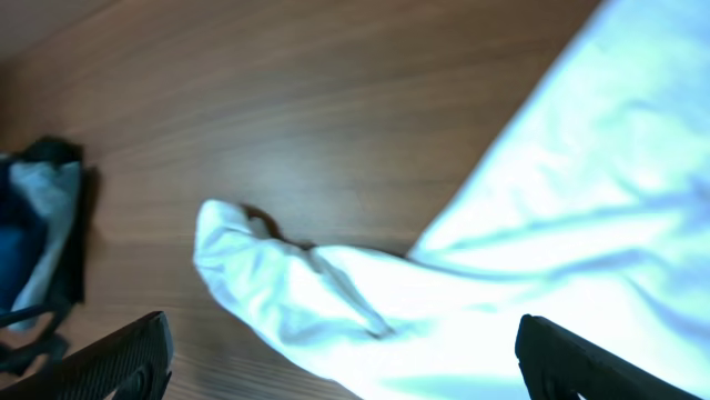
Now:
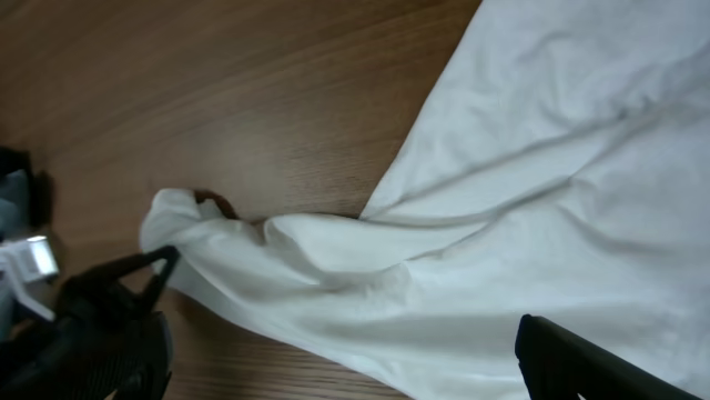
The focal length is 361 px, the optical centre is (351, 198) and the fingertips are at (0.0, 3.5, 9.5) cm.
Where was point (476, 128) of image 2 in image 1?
[541, 185]
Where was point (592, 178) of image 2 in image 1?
[663, 252]
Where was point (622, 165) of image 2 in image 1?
[697, 242]
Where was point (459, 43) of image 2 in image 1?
[527, 99]
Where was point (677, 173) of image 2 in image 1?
out of view
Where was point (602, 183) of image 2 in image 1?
[674, 259]
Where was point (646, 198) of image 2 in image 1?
out of view
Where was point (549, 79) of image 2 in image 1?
[625, 146]
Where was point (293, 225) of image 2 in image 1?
[344, 257]
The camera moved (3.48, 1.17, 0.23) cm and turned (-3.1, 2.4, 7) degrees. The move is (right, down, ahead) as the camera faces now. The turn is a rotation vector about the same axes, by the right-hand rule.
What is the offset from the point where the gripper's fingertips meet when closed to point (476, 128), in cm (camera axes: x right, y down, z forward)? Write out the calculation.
In image 1: (541, 185)
Lens distortion: small
With the camera's turn undone = (541, 185) rotated by (3.1, -2.4, -7) degrees = (519, 144)
Shift in x = 519 − 476 = 43 px
Pixels from centre = 519 − 351 = 168 px
Depth = (focal length × move right − pixels from centre × move ahead) / shift = (361 × 3.48 − 168 × 0.23) / 43 = (1256.28 − 38.64) / 43 = 1217.64 / 43 = 28.3 cm
Right of the camera = (x − centre x) × depth / focal length = (476 − 351) × 28.3 / 361 = 9.8 cm
Down from the camera = (y − centre y) × depth / focal length = (128 − 198) × 28.3 / 361 = -5.5 cm
Offset = (right, down, depth) − fingertips = (9.8, -5.5, 28.3) − (0.0, 3.5, 9.5) = (9.8, -9.0, 18.8) cm
Between the fingers? no
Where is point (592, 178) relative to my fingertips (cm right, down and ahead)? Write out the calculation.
In image 1: (663, 252)
Lens distortion: small
With the camera's turn undone = (663, 252) rotated by (3.1, -2.4, -7) degrees = (639, 195)
Shift in x = 639 − 592 = 47 px
Pixels from centre = 639 − 351 = 288 px
Depth = (focal length × move right − pixels from centre × move ahead) / shift = (361 × 3.48 − 288 × 0.23) / 47 = (1256.28 − 66.24) / 47 = 1190.04 / 47 = 25.3 cm
Right of the camera ≈ 17.1 cm
Down from the camera ≈ -1.4 cm
Offset = (right, down, depth) − fingertips = (17.1, -1.4, 25.3) − (0.0, 3.5, 9.5) = (17.1, -4.9, 15.8) cm
Between the fingers? no
